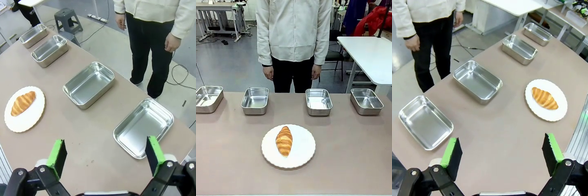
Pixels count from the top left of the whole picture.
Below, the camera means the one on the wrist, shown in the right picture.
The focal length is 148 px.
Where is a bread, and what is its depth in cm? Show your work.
Position in the image: (544, 99)
Edges: (532, 87), (554, 109)
Apparent size = √((554 - 532)² + (109 - 87)²) = 31 px
Actual size ≈ 14.1 cm
Depth = focal length × actual size / apparent size = 148 × 14.1 / 31 = 67.3 cm
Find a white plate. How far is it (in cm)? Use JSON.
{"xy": [558, 116], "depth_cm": 61.3}
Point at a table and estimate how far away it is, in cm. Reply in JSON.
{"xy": [495, 135], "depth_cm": 53.6}
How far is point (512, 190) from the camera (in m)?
0.44
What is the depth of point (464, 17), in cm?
241.6
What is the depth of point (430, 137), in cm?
47.7
